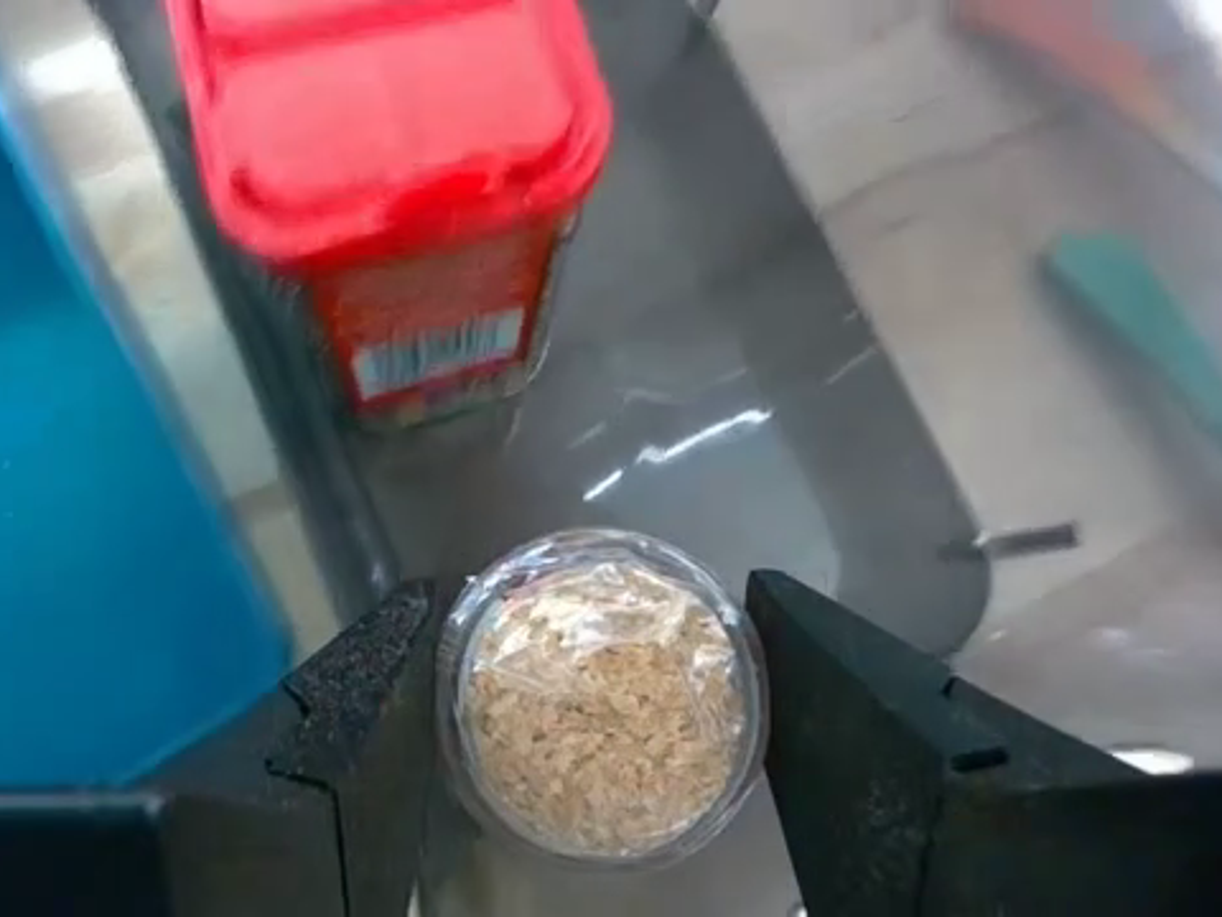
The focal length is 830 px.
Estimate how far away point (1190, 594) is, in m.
0.180
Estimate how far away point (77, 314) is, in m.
0.172
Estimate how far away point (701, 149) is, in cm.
19.3
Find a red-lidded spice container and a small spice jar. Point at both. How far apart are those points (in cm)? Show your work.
Red-lidded spice container: pixel (403, 123), depth ~ 9.3 cm
Small spice jar: pixel (599, 650), depth ~ 8.4 cm
Gap in the image plane ~ 6.1 cm
Depth gap = 9.3 - 8.4 = 0.9 cm
Total distance = sqrt(gap in the image plane**2 + depth gap**2) = sqrt(6.1**2 + 0.9**2) = 6.2 cm
